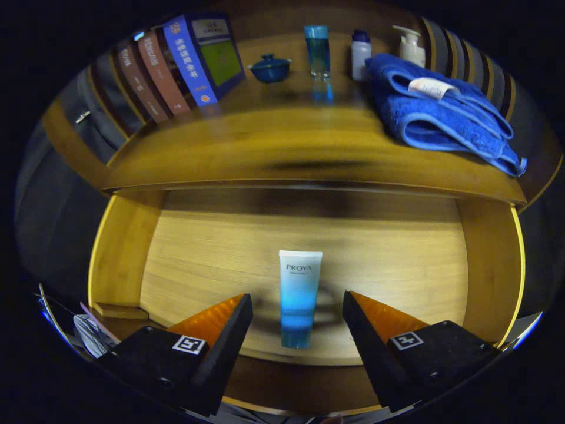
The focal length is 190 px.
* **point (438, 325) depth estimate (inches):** 2.2
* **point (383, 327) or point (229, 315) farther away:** point (229, 315)
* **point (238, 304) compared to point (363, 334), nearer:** point (363, 334)
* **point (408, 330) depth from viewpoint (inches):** 2.7
